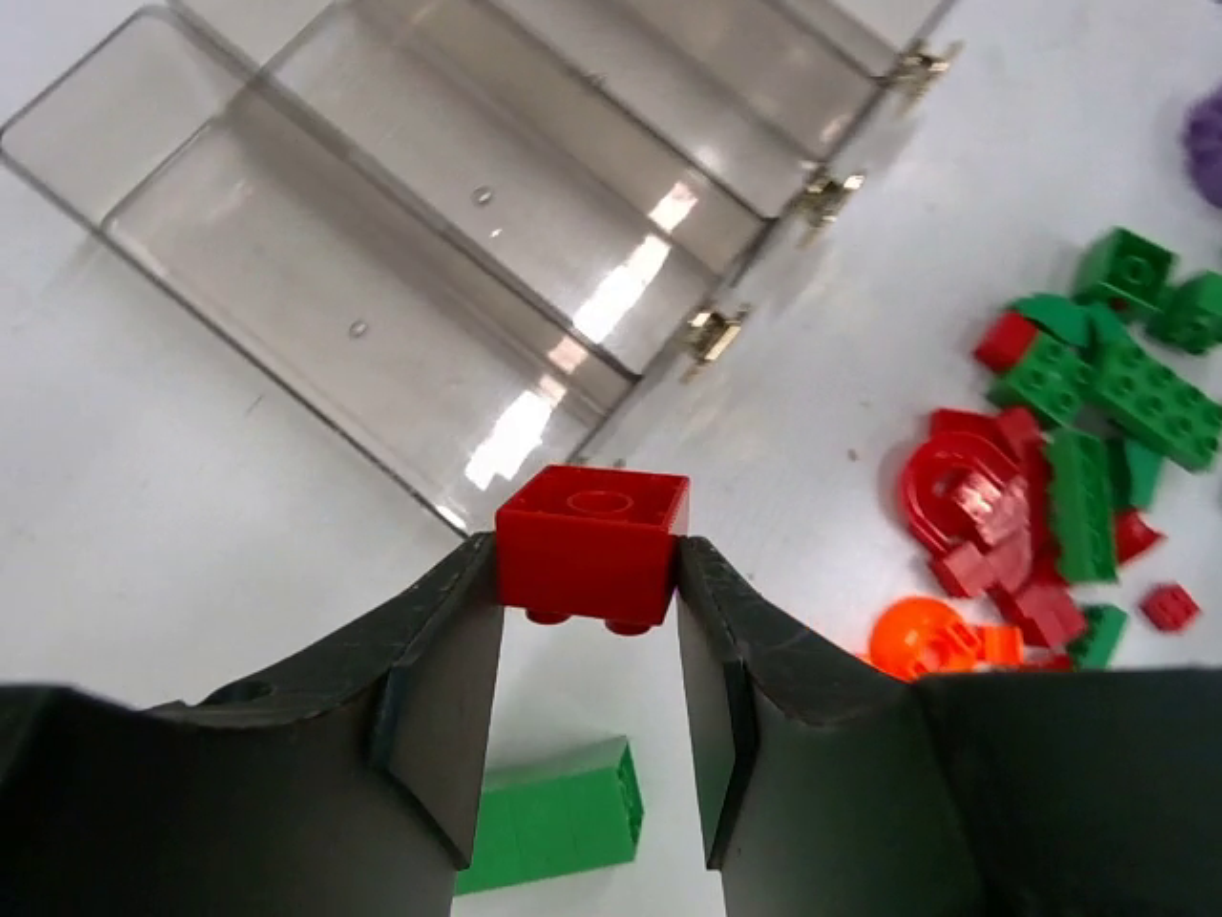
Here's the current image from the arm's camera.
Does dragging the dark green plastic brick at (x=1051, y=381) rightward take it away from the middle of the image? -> yes
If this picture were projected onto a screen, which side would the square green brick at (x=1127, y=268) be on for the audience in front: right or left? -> right
